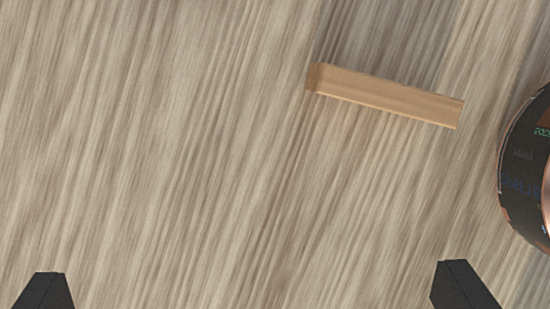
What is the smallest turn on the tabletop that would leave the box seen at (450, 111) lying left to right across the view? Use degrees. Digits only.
15
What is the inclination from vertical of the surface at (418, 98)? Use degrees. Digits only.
90
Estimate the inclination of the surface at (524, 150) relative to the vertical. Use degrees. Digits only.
0
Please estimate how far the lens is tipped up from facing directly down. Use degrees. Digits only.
15
